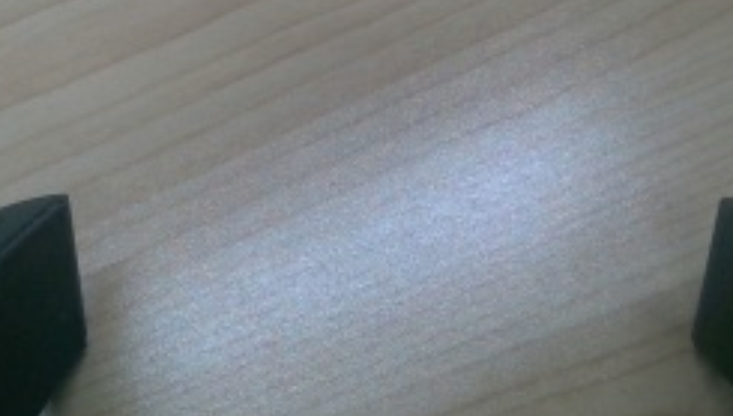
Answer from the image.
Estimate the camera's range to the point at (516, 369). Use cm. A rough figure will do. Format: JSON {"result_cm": 10}
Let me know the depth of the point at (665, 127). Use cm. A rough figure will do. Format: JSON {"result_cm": 12}
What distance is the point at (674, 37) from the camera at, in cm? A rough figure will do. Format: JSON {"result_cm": 13}
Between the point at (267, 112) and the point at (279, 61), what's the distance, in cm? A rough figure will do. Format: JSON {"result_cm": 1}
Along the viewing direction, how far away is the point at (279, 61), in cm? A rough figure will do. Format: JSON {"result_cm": 12}
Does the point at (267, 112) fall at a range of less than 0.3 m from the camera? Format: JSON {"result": true}
